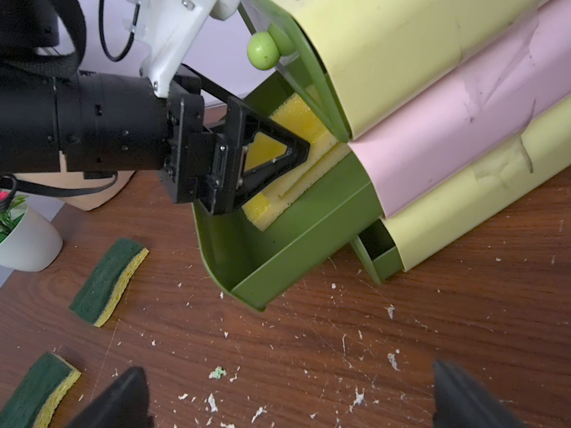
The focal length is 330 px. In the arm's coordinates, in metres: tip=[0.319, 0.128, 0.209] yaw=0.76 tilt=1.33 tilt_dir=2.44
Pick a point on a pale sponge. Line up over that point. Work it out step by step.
Pale sponge: pixel (262, 208)
Spot straight below the gripper: below the picture
Gap right in the picture ≈ -0.050 m
Gap up in the picture ≈ 0.172 m
Picture right, in the arm's axes = (cos(yaw), sin(yaw)) = (cos(0.76), sin(0.76)) = (0.725, 0.689)
Picture up, in the arm's axes = (-sin(yaw), cos(yaw)) = (-0.689, 0.725)
Move = gap right · picture right + gap up · picture up = -0.050 · (0.725, 0.689) + 0.172 · (-0.689, 0.725) = (-0.155, 0.090) m
Target = tip + move = (0.319, 0.128) + (-0.155, 0.090) = (0.164, 0.218) m
Length of the move = √((-0.155)² + 0.090²) = 0.179 m
Lined up before moving (within 0.02 m)? 0.179 ≥ 0.02, so no
